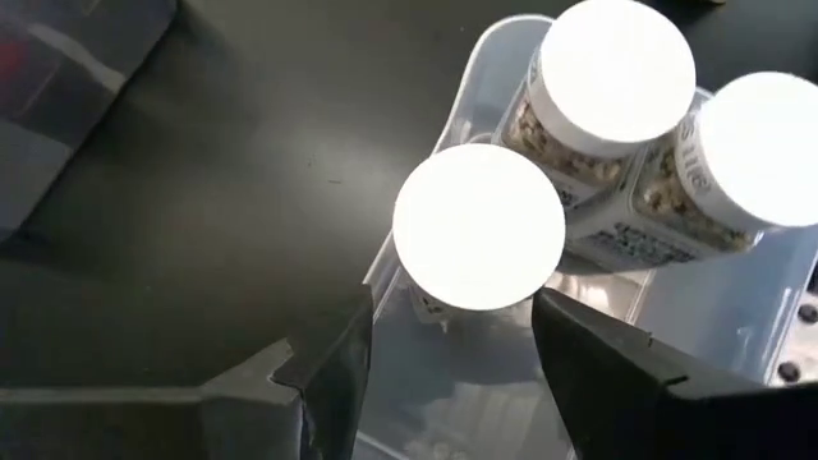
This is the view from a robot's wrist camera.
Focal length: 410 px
Determine whether the lid at (478,219) is wider than 2 cm.
A) No
B) Yes
B

Give me the direct distance from the silver-lidded spice jar at (722,180) to the lid at (478,219).
A) 23.6 cm
B) 12.7 cm
C) 6.9 cm
D) 43.7 cm
C

Give me the depth of the silver-lidded spice jar at (722,180).
A) 11.2 cm
B) 5.1 cm
C) 7.5 cm
D) 16.6 cm
A

